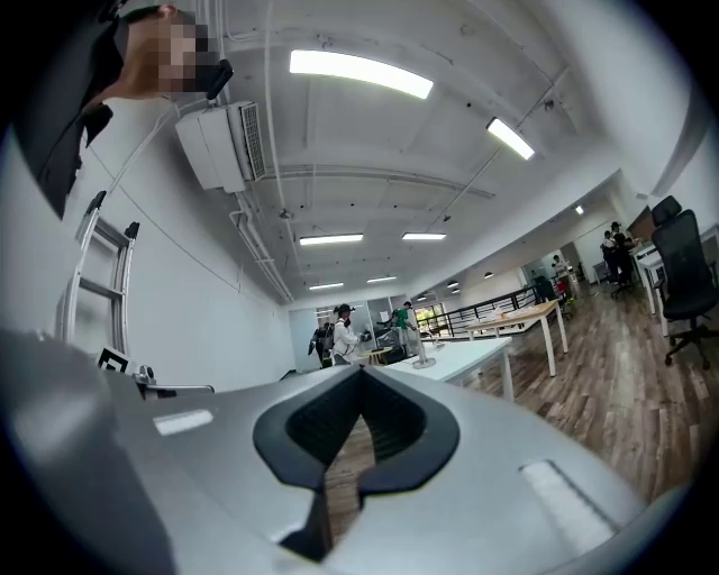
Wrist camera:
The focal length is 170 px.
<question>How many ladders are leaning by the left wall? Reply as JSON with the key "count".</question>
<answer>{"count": 1}</answer>
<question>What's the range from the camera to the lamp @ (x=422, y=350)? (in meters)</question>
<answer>Relative to the camera, the lamp @ (x=422, y=350) sits at a depth of 1.00 metres.</answer>
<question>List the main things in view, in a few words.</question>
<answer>Gripper, people, tables, ladder, office chair, ceiling lights</answer>
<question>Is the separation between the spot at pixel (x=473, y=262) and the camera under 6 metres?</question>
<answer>Yes.</answer>
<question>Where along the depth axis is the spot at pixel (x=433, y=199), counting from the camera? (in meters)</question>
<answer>The depth of the spot at pixel (x=433, y=199) is 3.62 metres.</answer>
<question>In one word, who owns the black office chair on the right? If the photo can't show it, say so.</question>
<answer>Unknown</answer>
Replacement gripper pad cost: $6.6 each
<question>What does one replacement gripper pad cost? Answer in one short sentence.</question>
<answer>One replacement gripper pad costs $6.6.</answer>
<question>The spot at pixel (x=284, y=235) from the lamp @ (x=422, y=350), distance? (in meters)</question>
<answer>Between the spot at pixel (x=284, y=235) and the lamp @ (x=422, y=350), the distance is 4.06 metres.</answer>
